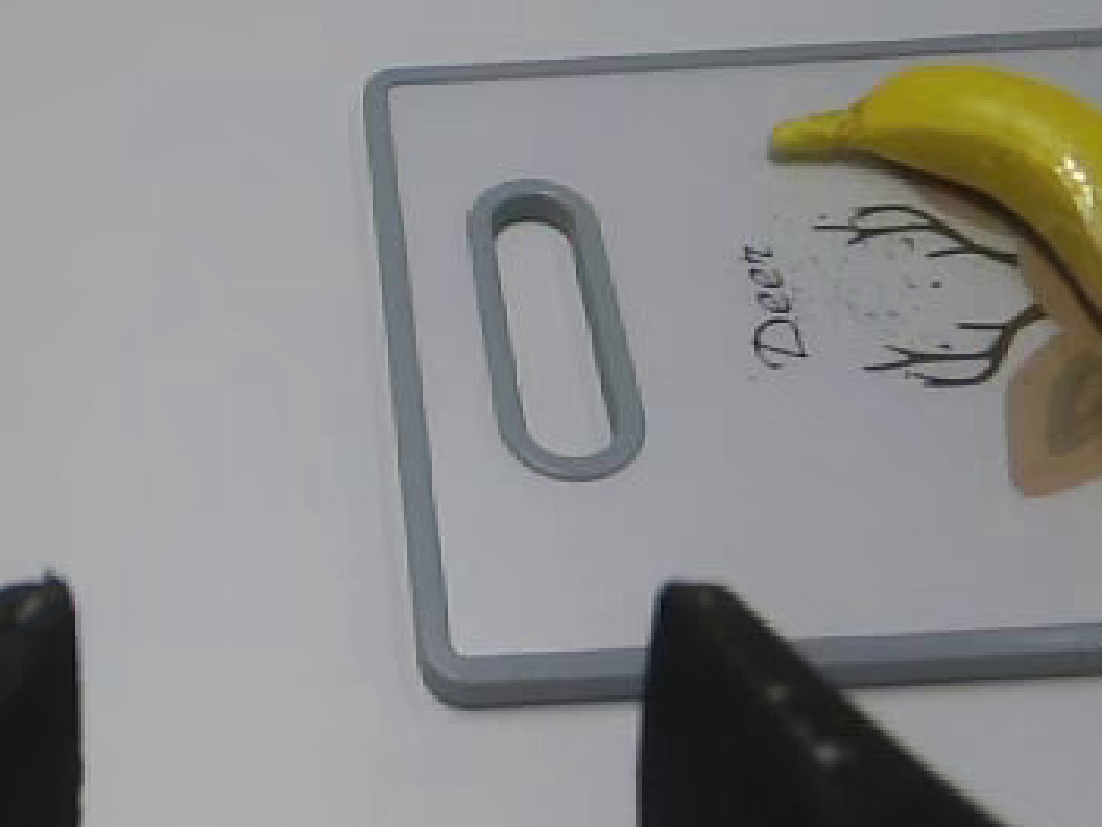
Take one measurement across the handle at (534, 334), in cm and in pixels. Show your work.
Physical size ≈ 4.0 cm
Edges: (485, 346), (619, 314)
Size in pixels = √((619 − 485)² + (346 − 314)²) = 138 px
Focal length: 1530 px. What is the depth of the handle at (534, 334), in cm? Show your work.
Depth = focal length × physical size ÷ size in pixels = 1530 × 4.0 ÷ 138 = 44.3 cm
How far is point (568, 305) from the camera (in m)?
0.45
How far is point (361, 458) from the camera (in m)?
0.42
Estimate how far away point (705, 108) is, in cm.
49.7
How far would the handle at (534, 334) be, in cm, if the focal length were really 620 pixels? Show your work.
Depth = focal length × physical size ÷ size in pixels = 620 × 4.0 ÷ 138 = 18.0 cm
